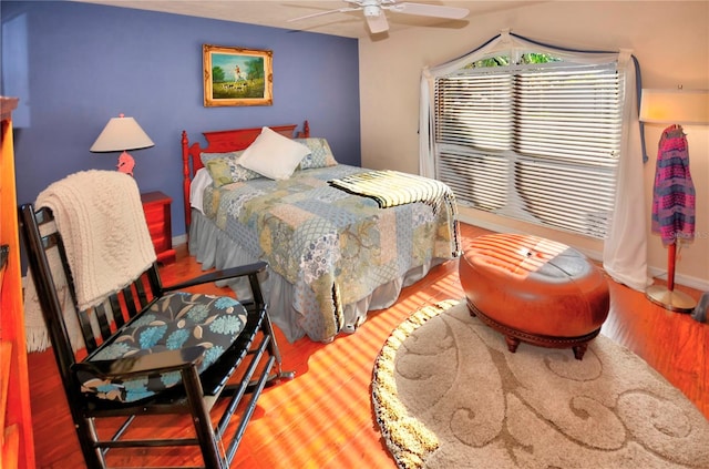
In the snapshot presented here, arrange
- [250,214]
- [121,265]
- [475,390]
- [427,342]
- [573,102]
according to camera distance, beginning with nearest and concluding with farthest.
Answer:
1. [121,265]
2. [475,390]
3. [427,342]
4. [250,214]
5. [573,102]

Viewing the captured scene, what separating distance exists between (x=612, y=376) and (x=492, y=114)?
2837 mm

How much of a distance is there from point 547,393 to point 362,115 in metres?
4.34

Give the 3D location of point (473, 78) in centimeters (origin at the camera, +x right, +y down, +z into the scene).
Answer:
(124, -162, 427)

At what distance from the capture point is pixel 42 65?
10.3 feet

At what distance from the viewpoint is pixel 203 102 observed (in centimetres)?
405

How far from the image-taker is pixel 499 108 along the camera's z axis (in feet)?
13.5

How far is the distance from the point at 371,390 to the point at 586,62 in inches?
120

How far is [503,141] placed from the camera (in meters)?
4.15

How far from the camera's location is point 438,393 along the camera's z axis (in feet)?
6.70

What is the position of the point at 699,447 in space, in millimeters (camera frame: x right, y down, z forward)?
(1423, 877, 1695)

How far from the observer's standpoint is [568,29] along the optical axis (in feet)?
11.2

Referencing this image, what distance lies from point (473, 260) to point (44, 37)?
3538mm

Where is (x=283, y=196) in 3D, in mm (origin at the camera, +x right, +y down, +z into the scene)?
(-543, -286, 3125)

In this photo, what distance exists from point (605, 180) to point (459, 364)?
226 centimetres

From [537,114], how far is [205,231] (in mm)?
3227

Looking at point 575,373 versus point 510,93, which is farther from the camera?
point 510,93

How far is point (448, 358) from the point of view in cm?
231

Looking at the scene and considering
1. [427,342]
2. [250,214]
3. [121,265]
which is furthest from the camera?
[250,214]

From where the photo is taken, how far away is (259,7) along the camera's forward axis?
11.6 ft

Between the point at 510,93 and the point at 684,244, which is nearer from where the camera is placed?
the point at 684,244

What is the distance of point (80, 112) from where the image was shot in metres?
3.36
